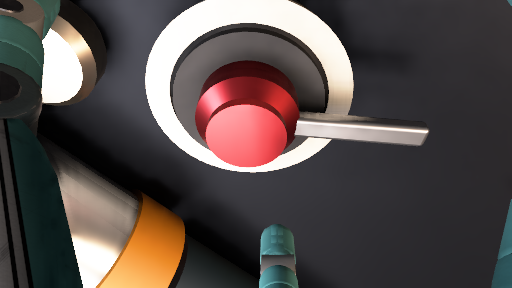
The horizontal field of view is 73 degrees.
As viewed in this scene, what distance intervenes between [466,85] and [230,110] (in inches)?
6.81

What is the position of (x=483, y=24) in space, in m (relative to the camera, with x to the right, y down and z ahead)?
(0.140, -0.073, 0.213)

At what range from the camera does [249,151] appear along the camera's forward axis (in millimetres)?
195

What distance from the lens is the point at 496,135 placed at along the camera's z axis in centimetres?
26.9

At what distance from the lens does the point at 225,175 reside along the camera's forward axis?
0.305m

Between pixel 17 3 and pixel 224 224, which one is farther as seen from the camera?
pixel 224 224

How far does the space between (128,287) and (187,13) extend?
19.0cm

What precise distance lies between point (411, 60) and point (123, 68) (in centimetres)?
19.4

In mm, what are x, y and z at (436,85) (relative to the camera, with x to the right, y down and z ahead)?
(126, -41, 242)

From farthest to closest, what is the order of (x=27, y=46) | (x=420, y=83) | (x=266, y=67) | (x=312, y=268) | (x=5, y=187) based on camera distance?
(x=312, y=268) > (x=420, y=83) > (x=266, y=67) > (x=27, y=46) > (x=5, y=187)

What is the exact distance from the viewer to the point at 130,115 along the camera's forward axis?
0.869 ft

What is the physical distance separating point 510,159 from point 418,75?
124 millimetres

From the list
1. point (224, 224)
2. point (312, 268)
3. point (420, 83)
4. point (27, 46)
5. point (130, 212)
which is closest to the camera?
point (27, 46)

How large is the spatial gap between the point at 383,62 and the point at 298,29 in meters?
0.077

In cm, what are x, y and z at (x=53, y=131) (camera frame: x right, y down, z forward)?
(-16.1, -1.0, 27.7)

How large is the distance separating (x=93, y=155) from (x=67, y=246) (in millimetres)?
244

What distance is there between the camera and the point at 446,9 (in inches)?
8.19

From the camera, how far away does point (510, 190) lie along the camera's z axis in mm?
308

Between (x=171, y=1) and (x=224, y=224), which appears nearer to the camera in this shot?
(x=171, y=1)

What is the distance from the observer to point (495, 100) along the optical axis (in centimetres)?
24.8

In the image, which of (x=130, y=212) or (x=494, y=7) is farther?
(x=130, y=212)

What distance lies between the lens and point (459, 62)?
23.0cm

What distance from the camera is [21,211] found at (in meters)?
0.066
